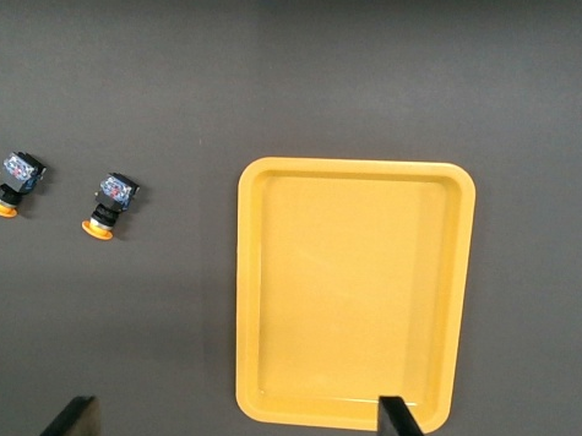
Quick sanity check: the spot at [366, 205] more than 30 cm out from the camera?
yes
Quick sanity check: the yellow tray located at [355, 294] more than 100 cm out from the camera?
no
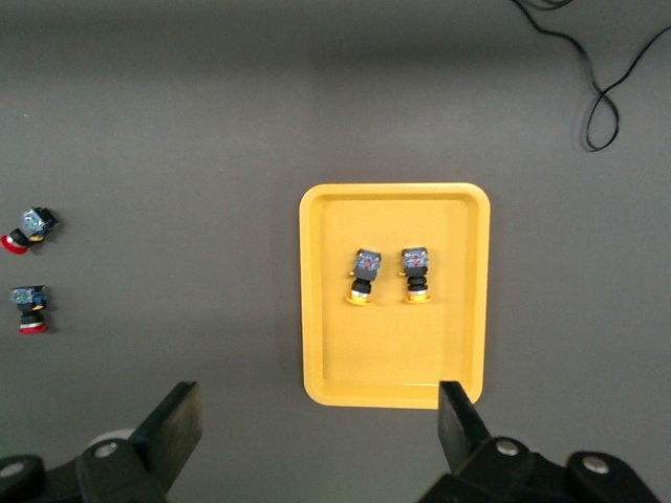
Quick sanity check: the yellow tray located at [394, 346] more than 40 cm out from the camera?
yes
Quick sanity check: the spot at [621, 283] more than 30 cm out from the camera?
yes
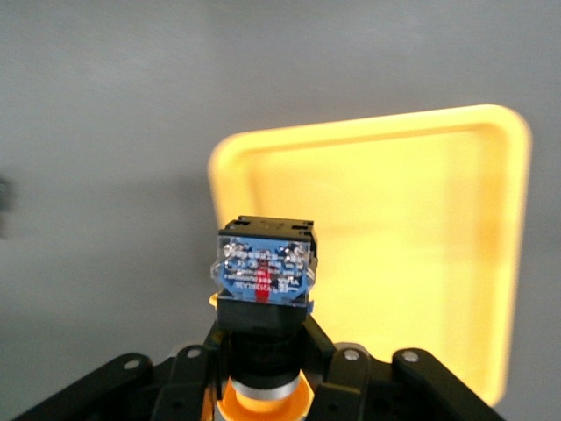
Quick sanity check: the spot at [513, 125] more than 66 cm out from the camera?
no
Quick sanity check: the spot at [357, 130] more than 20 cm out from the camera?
yes
